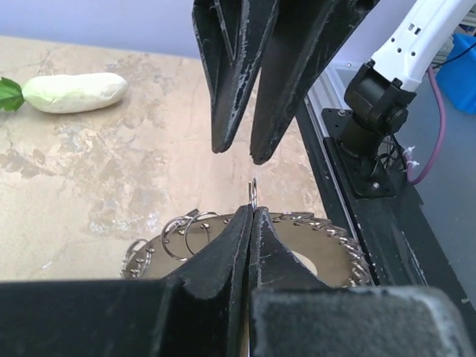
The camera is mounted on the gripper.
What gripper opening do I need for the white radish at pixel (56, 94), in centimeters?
~5.0 centimeters
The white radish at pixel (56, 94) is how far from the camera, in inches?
~17.4 inches
